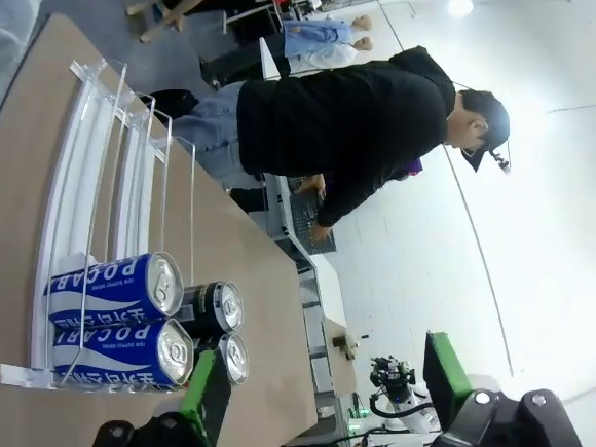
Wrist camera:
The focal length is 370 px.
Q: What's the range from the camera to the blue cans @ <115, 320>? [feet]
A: ~0.9 feet
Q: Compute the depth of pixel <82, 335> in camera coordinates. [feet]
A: ~0.9 feet
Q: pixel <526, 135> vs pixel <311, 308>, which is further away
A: Pixel <526, 135>
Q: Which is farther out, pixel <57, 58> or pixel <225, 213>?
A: Pixel <225, 213>
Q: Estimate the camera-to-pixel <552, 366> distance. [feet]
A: ~11.3 feet
